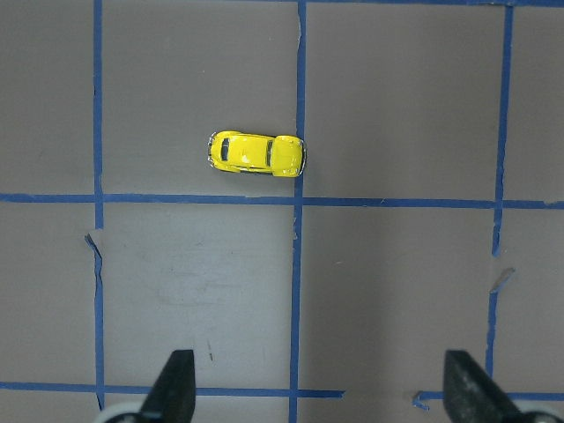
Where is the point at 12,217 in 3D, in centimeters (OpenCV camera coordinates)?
(-32.8, 0.5, 49.2)

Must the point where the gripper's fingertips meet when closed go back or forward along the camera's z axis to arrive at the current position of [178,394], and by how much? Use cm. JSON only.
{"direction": "back", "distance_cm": 3.6}

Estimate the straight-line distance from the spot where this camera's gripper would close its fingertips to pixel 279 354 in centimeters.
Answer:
36.3

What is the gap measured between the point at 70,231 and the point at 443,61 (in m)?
0.487

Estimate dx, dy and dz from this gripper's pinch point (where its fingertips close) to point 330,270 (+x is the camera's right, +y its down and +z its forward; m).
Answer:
(0.044, 0.013, 0.336)

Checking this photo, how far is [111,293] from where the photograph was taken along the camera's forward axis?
49.9 centimetres

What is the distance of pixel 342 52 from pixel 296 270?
0.263 m

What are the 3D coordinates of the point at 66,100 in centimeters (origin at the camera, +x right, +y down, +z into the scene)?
(-25.7, -13.3, 48.2)

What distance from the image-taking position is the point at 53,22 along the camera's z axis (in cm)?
47.6

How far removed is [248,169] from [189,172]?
7.8 cm

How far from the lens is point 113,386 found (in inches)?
19.97

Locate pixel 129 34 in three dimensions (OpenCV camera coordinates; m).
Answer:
(-0.181, -0.208, 0.477)

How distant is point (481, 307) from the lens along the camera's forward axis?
499mm

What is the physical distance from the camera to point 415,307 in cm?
49.9

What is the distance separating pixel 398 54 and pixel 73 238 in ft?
1.460

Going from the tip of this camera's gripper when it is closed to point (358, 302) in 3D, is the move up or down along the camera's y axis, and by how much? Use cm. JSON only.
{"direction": "down", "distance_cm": 5.2}

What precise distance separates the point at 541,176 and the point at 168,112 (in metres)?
0.451

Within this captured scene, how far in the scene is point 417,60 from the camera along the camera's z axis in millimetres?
478

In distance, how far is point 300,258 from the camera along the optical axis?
496 millimetres

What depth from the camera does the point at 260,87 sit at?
18.98 inches

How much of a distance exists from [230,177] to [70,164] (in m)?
0.191

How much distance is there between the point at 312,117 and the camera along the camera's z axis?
48.5cm
